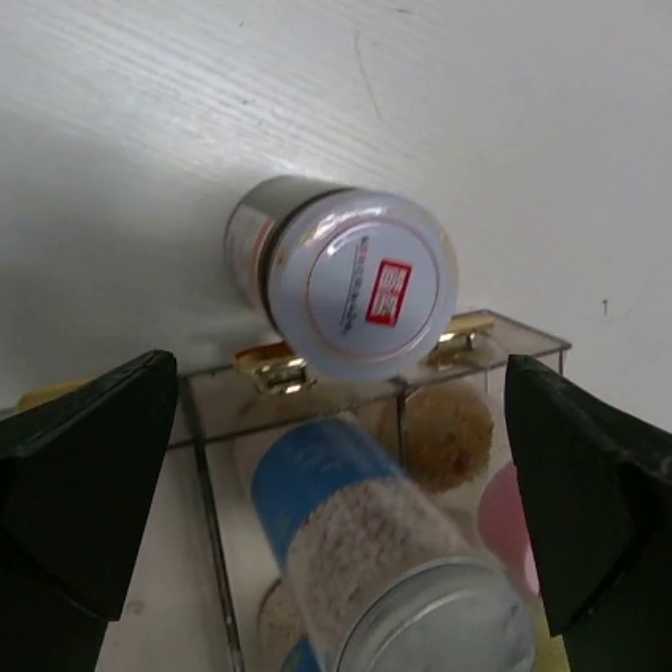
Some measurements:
(1) aligned with the white lid at (363, 267) within 0.8 cm?
Solution: no
(2) Looking at the image, how far left or right of the fingertips is the red label at (394, 275)? Answer in a sentence.
Solution: That's 1.6 cm to the right.
(3) how much further does the gripper need to advance to be level with the white lid at (363, 267)
Tell me briefly.
Solution: 4.8 cm ahead.
